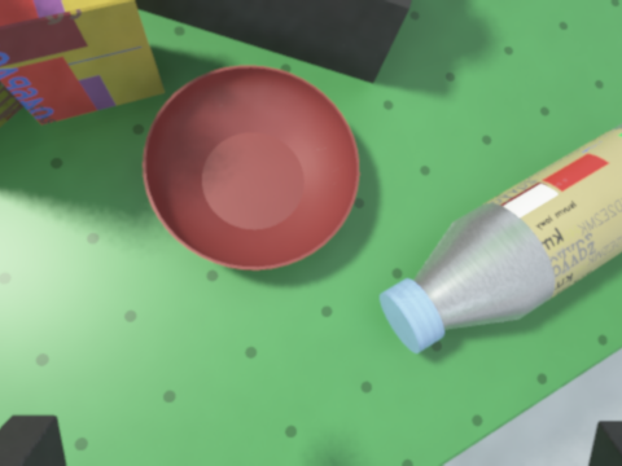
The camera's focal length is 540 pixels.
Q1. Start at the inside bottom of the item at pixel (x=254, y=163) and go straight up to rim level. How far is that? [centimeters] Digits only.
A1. 2.5

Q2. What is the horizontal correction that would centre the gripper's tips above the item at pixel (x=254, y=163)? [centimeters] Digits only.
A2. 10.0

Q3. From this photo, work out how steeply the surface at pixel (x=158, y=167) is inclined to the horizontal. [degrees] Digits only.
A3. 56

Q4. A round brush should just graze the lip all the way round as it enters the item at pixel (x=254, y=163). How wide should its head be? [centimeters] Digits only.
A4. 9.2

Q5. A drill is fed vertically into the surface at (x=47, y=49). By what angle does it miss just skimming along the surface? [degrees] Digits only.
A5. 0

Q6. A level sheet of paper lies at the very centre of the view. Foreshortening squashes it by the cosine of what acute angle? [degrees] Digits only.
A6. 13

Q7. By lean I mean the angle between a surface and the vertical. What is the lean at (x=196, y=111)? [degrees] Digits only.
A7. 43

